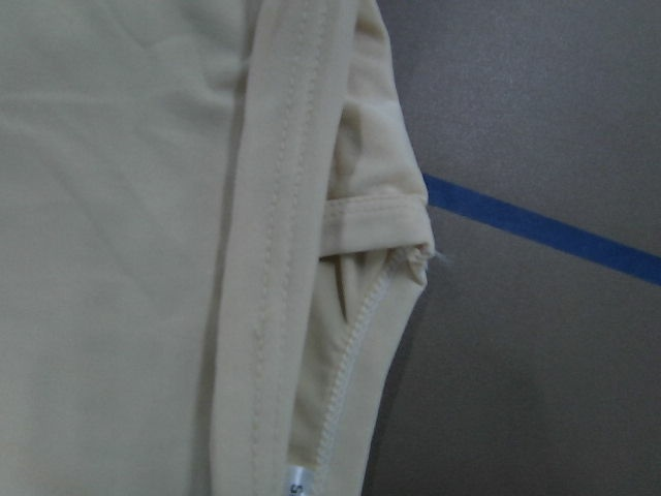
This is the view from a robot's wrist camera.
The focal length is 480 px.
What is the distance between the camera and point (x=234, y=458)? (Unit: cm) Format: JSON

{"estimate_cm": 13.7}

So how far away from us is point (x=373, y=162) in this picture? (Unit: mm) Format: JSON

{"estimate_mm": 158}

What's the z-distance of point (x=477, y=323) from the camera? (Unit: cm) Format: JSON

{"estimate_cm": 16.3}

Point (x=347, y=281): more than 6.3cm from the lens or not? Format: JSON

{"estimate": true}

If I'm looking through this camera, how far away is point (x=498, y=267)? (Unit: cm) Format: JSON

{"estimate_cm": 16.7}

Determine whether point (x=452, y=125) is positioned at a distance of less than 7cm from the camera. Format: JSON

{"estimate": false}

